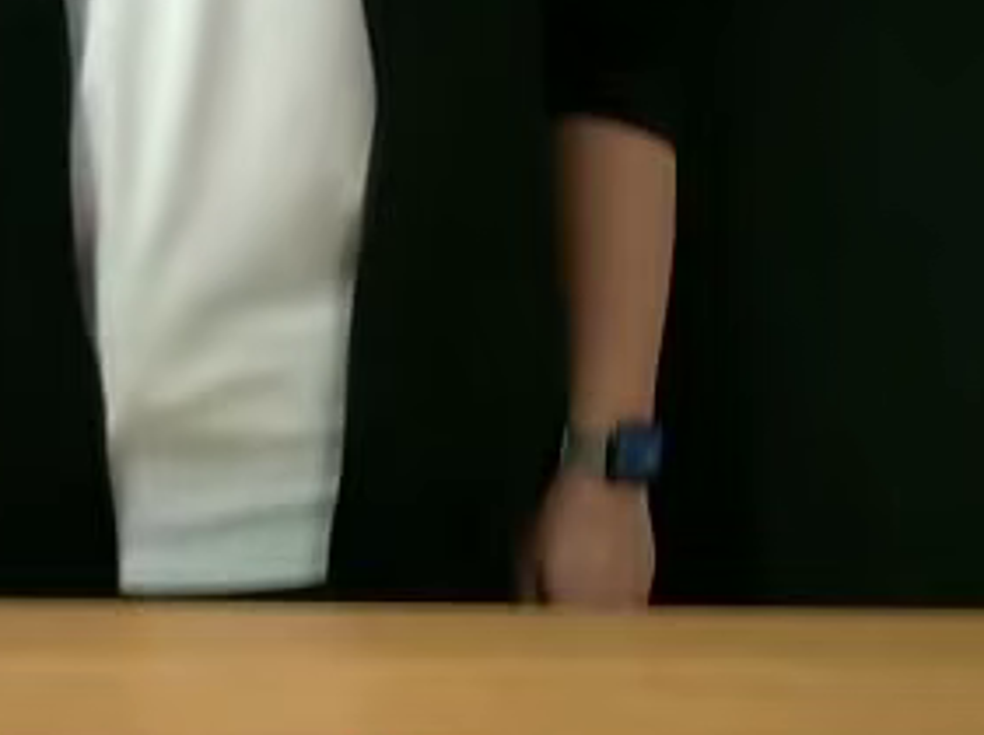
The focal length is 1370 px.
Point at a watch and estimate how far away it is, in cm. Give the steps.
Pixel: (628, 453)
Edge pixels: (562, 453), (663, 453)
Span in pixels = 663 - 562 = 101 px
True span ~ 5.6 cm
Depth = focal length * true span / span in pixels = 1370 * 5.6 / 101 = 76.0 cm
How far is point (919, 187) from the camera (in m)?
0.758
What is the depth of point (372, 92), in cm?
67.5
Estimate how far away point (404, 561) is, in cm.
76.3
